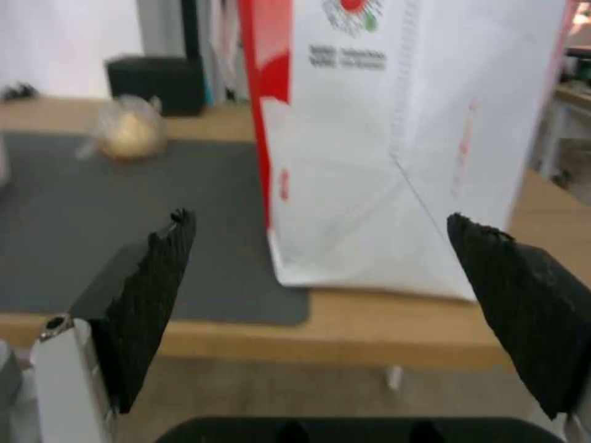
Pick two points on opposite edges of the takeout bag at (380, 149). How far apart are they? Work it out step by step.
Physical size ≈ 23.3 cm
Edges: (258, 149), (528, 149)
Apparent size = 528 - 258 = 270 px
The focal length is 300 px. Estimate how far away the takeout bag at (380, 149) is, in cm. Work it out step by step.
Distance = focal length * physical size / apparent size = 300 * 23.3 / 270 = 25.9 cm
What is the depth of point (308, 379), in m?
1.225
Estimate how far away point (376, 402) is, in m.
1.159
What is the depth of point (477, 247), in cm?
10.5
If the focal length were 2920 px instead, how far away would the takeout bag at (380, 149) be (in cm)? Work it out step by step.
Distance = focal length * physical size / apparent size = 2920 * 23.3 / 270 = 252.0 cm
